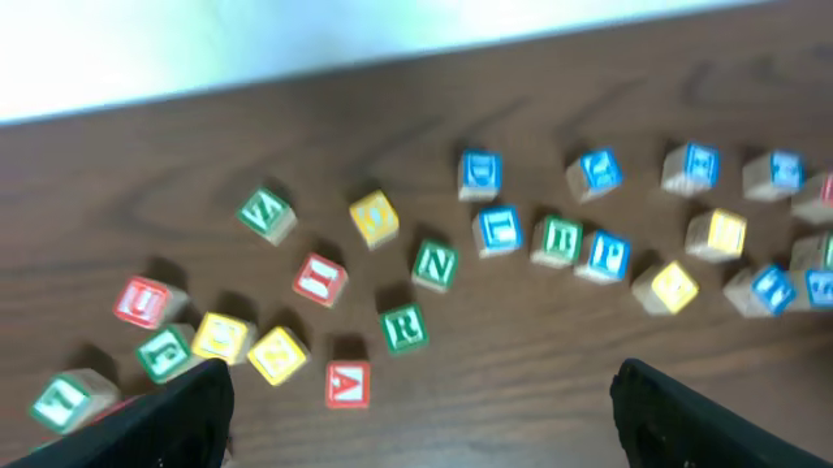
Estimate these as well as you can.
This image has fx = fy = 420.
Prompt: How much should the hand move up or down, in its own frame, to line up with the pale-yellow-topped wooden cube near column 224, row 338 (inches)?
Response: down by 4.9

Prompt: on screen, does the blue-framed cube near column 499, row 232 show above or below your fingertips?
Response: Above.

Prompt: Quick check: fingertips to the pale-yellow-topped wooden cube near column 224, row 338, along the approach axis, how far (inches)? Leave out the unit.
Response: 6.4

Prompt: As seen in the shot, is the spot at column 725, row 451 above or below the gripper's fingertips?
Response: Below.

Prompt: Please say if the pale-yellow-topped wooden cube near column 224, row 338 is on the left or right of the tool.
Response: left

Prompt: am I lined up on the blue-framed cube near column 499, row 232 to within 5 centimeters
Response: No.

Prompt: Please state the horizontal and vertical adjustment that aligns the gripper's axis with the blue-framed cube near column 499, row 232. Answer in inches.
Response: right by 2.5, down by 2.9

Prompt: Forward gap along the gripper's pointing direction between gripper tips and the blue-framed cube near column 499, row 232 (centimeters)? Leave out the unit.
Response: 22.9

